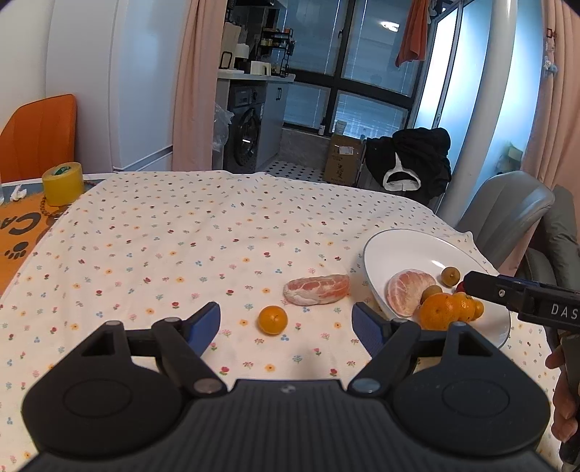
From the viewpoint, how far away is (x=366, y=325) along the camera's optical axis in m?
0.119

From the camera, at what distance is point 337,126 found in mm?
2537

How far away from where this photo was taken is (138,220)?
1.078 ft

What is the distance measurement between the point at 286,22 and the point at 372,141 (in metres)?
2.103

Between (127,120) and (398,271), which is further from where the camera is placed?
(127,120)

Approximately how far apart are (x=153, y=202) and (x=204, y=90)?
0.917 metres

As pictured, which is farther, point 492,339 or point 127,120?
point 127,120

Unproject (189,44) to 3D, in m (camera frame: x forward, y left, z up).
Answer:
(0.832, 0.401, 0.810)

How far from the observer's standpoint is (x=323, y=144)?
8.494 feet

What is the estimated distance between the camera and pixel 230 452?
3.9 cm

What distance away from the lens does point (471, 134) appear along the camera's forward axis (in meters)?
0.994

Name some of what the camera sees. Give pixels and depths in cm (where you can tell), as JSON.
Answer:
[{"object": "small orange", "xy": [273, 320], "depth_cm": 22.1}, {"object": "white plate", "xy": [402, 247], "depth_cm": 33.5}, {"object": "grey chair", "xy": [504, 214], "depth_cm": 85.9}, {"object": "orange mat", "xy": [22, 229]}, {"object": "yellow tape roll", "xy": [62, 183], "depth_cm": 31.7}]

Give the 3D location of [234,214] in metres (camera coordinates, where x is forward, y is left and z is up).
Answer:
(0.376, 0.074, 0.041)

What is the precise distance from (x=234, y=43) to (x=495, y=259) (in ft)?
5.934

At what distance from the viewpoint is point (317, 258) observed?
0.328 meters

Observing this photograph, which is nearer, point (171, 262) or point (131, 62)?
point (171, 262)

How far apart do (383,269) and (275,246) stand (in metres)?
0.132

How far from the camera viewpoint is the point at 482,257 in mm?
404
